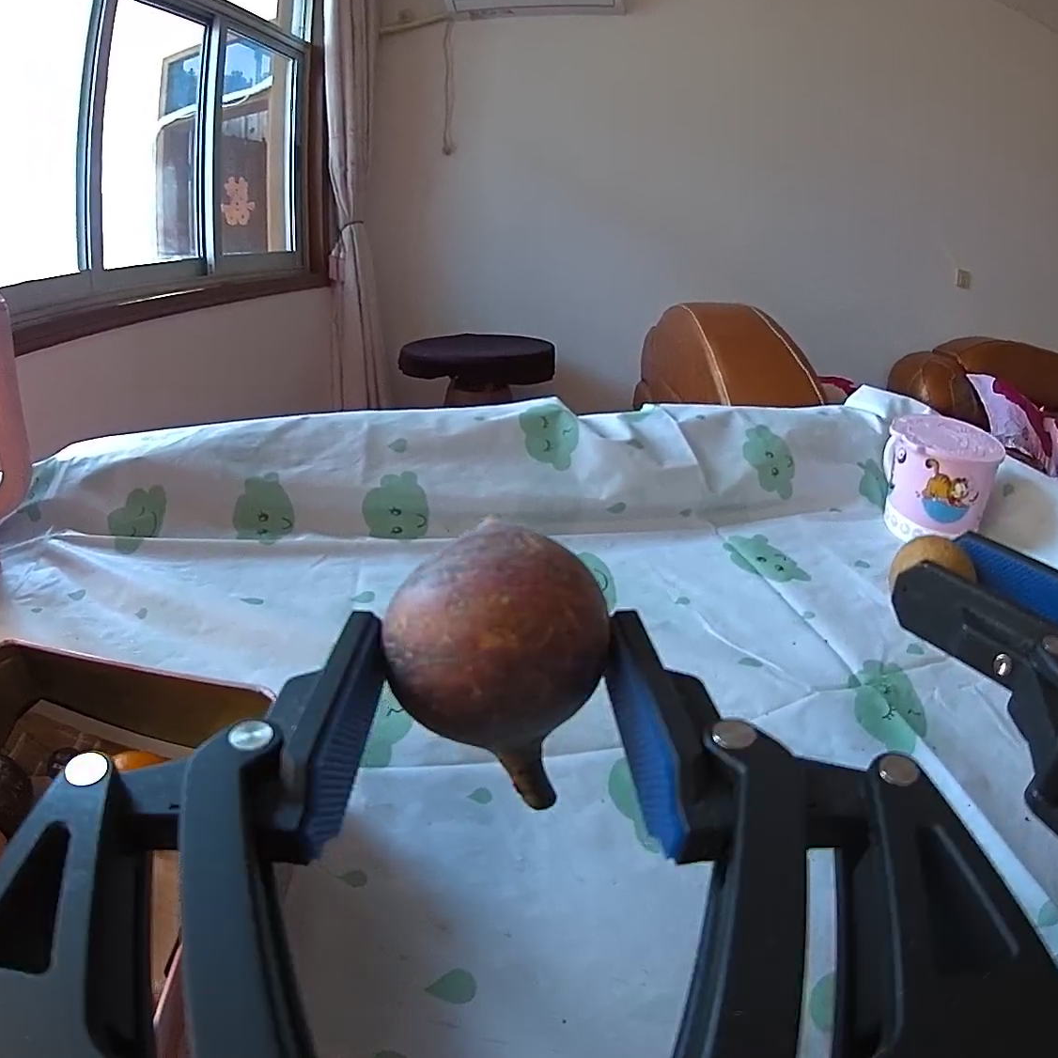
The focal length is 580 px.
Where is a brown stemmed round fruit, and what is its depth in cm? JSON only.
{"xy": [496, 662], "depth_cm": 9.4}
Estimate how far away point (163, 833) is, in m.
0.061
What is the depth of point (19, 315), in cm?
89.7
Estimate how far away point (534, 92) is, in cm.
208.3
